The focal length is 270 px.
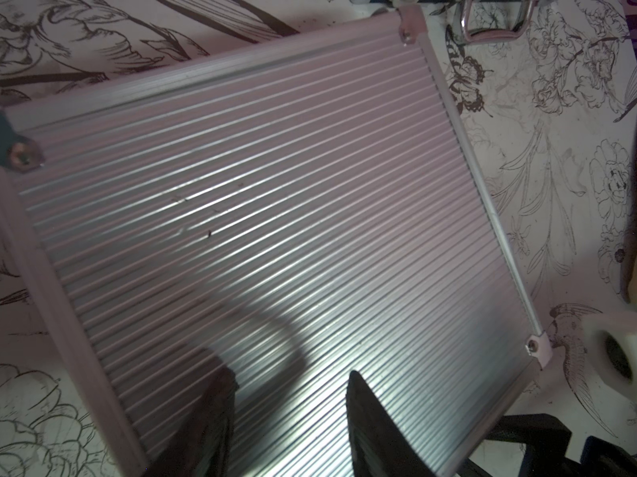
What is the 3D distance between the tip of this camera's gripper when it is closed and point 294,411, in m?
0.017

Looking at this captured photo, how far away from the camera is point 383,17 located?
0.460 feet

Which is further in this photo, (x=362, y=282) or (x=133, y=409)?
(x=362, y=282)

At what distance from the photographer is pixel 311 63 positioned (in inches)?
4.76

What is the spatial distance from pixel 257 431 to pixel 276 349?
0.089 feet

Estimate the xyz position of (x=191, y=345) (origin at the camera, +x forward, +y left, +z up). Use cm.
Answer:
(8.9, 4.4, -3.5)

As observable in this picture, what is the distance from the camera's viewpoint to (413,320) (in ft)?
0.447

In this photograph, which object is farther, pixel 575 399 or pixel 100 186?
pixel 575 399

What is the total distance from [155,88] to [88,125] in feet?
0.081

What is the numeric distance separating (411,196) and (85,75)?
183 mm

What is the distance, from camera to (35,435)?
0.370ft

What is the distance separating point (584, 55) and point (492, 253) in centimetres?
35.9

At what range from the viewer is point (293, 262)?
109mm

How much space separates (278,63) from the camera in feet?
0.374

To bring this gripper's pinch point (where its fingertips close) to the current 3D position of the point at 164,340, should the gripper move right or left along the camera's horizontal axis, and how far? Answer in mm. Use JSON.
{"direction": "left", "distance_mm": 42}

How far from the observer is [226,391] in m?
0.079

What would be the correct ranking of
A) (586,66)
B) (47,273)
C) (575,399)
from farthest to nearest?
1. (586,66)
2. (575,399)
3. (47,273)

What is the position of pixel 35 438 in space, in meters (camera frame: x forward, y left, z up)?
(0.113, 0.132, -0.088)

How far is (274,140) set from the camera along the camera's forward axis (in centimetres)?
10.9

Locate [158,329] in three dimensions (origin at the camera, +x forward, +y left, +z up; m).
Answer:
(0.085, 0.054, -0.028)

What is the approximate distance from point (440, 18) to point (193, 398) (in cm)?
32.6

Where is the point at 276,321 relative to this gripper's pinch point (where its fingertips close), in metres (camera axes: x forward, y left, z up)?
(0.008, 0.007, 0.018)

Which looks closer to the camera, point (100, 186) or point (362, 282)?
point (100, 186)

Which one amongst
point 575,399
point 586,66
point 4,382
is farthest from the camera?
point 586,66

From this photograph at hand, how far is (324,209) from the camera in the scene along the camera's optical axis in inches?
4.64

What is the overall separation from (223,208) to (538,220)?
31.5 cm

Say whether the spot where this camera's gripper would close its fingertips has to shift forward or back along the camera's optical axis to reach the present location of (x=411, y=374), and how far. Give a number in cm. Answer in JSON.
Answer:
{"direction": "forward", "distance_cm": 3.8}
